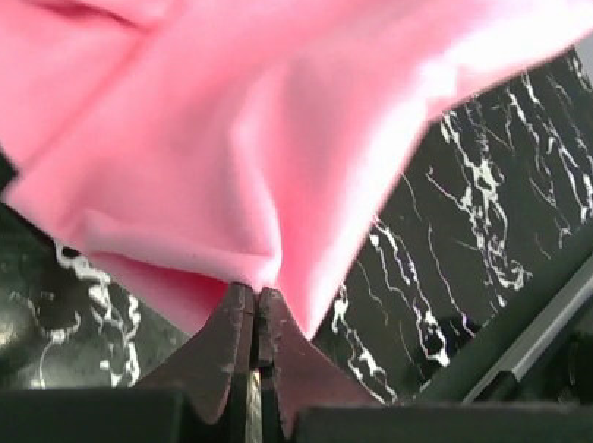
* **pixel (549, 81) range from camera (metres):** 0.573
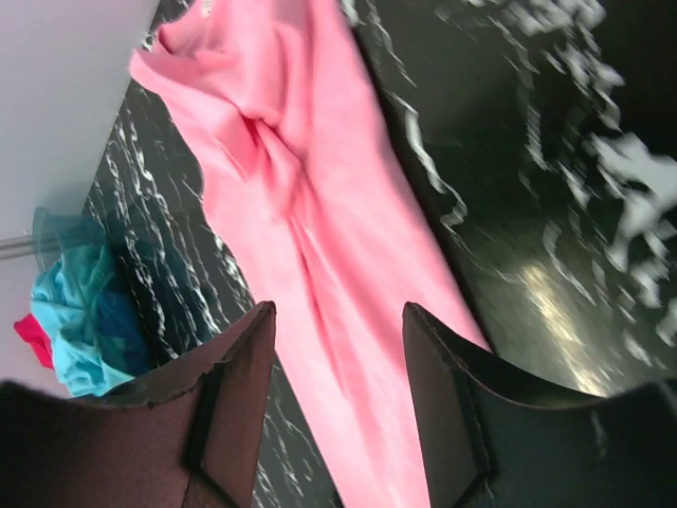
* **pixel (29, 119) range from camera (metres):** 0.495
